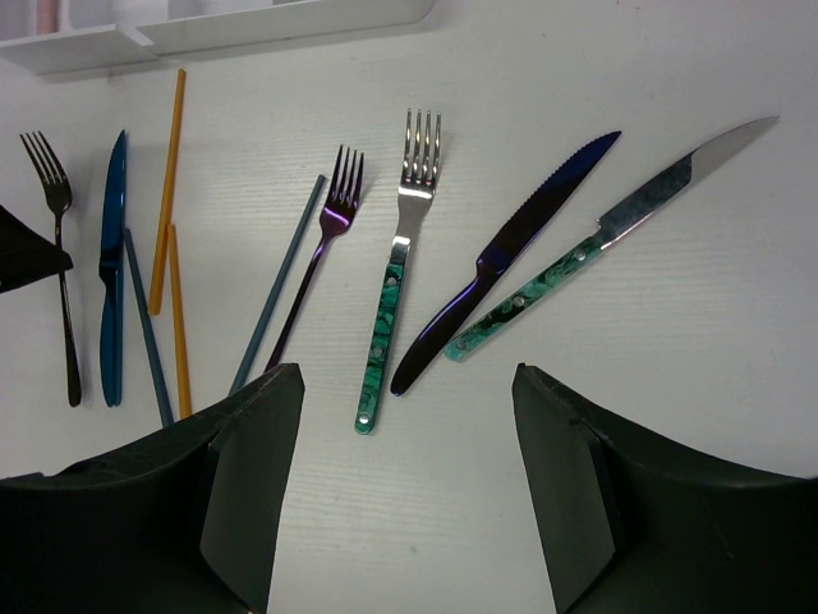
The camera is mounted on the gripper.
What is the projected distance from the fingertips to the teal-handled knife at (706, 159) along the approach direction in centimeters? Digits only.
17.5
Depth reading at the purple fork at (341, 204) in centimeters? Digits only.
34.4
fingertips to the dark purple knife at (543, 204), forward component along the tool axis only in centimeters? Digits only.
17.1
